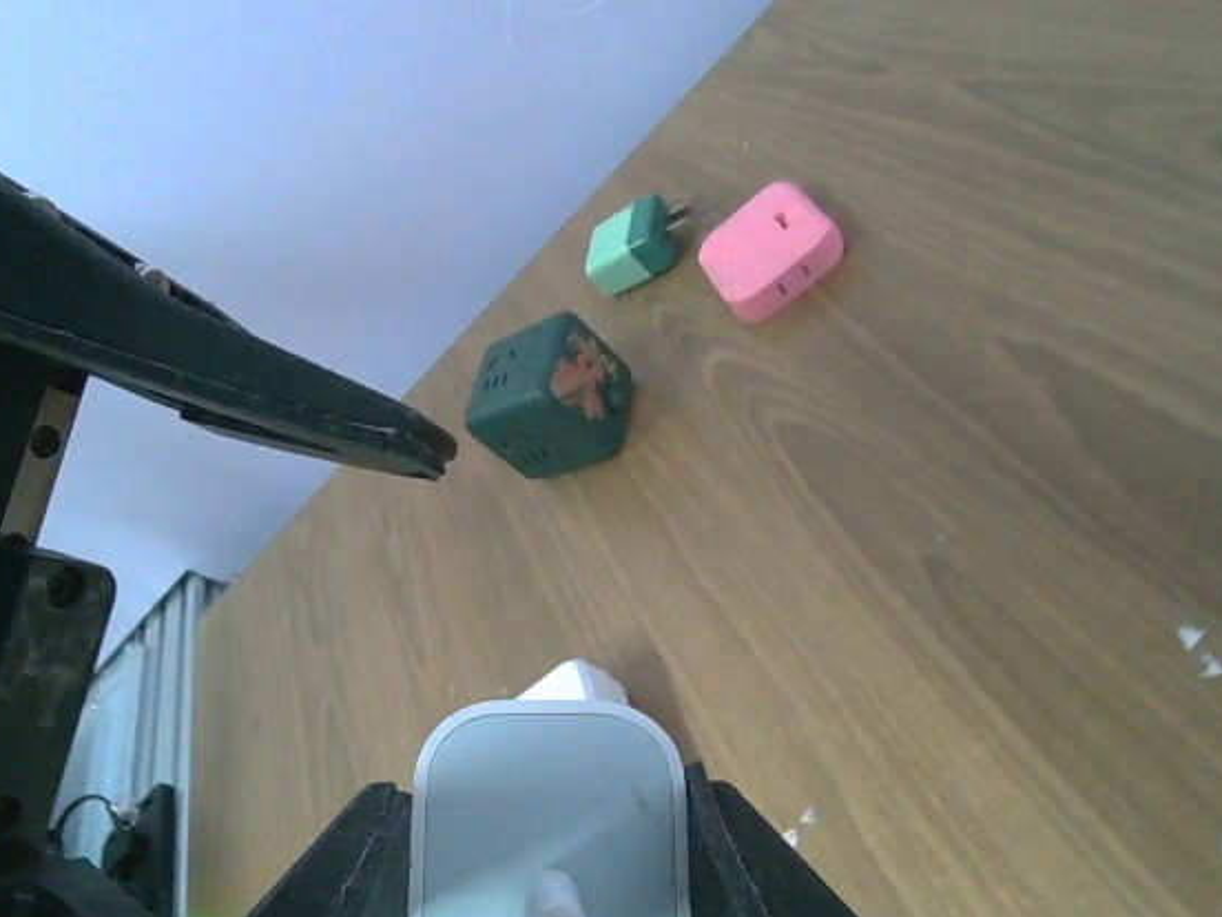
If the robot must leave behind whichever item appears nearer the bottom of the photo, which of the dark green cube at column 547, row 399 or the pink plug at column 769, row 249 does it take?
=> the pink plug
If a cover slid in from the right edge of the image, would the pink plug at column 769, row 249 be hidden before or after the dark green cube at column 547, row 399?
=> before
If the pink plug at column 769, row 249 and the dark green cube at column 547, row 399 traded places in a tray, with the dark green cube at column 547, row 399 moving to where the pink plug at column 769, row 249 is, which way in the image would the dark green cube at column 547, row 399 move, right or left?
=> right
